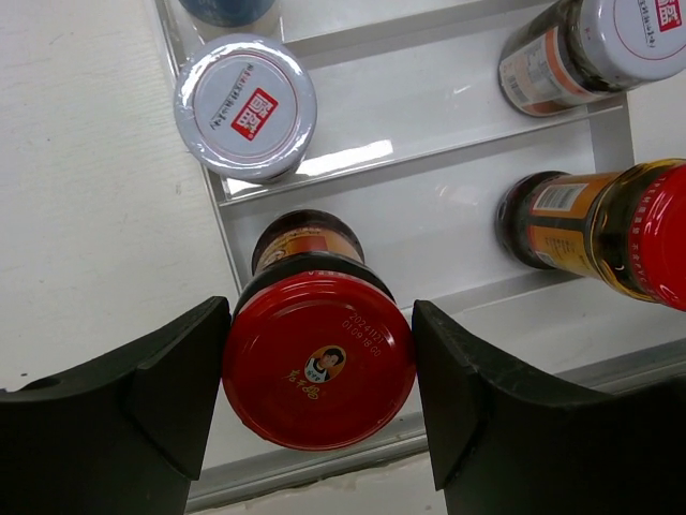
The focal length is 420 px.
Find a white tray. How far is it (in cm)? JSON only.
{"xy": [420, 145], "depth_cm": 28.8}
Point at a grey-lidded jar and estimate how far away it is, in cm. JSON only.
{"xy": [243, 99], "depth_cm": 17.8}
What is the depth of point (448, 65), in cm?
28.1
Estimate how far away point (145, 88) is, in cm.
27.0
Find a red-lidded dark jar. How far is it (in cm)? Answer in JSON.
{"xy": [319, 351], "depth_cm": 12.8}
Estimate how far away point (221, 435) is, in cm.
30.8
